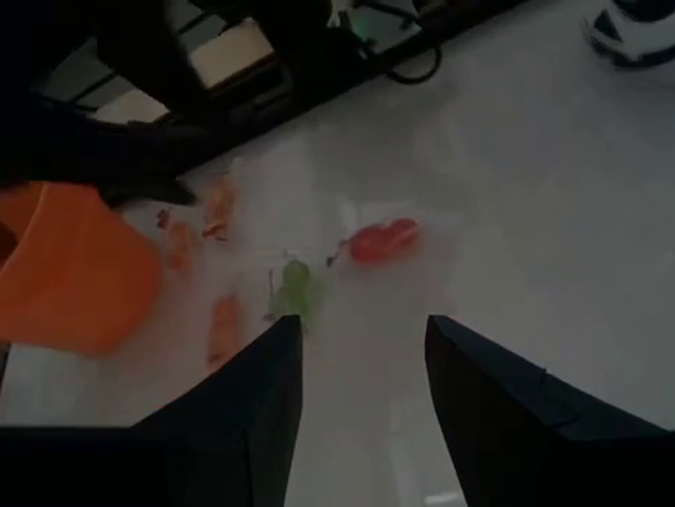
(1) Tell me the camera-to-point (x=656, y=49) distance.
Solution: 237 mm
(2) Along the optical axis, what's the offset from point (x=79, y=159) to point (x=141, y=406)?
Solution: 149 mm
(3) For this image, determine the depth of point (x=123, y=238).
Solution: 350 mm
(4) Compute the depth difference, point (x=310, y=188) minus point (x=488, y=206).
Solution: 68 mm
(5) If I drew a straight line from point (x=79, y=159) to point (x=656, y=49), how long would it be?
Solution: 278 mm
